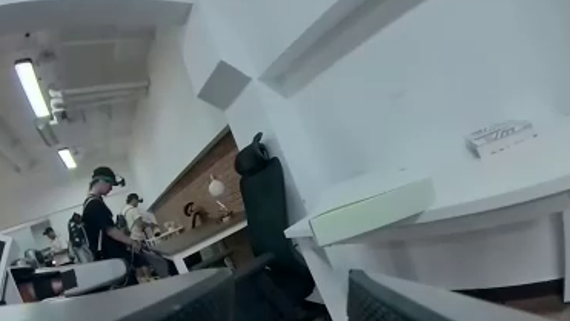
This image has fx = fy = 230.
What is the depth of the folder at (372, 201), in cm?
44.4
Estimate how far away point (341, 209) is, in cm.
43.1
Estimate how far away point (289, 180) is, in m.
1.228
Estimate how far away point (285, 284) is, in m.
0.939
